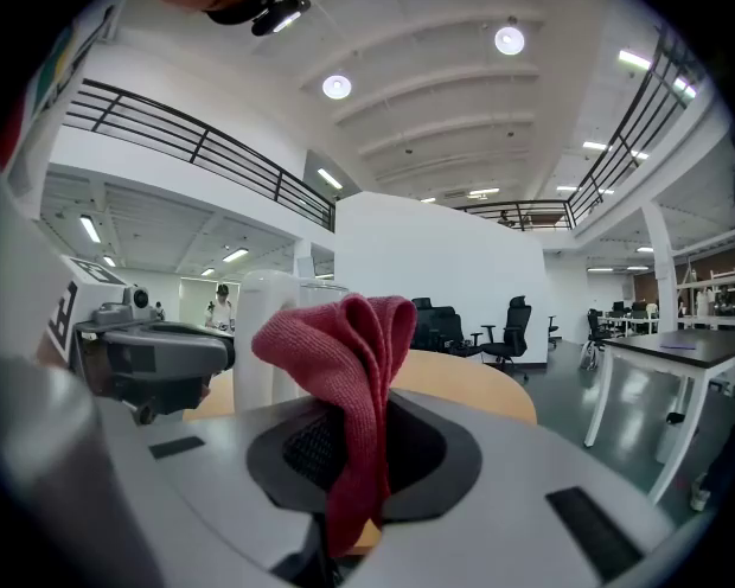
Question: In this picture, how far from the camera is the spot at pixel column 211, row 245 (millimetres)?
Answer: Depth: 3368 mm.

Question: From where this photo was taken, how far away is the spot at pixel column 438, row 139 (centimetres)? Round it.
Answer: Roughly 443 cm.

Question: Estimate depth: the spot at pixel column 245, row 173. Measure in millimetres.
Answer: 2362 mm.

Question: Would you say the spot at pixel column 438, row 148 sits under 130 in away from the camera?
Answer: no

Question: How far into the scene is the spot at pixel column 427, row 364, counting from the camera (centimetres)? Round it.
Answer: 75 cm, roughly.

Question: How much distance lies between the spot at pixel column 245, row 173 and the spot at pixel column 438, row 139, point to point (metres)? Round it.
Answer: Roughly 5.47 m in a straight line.

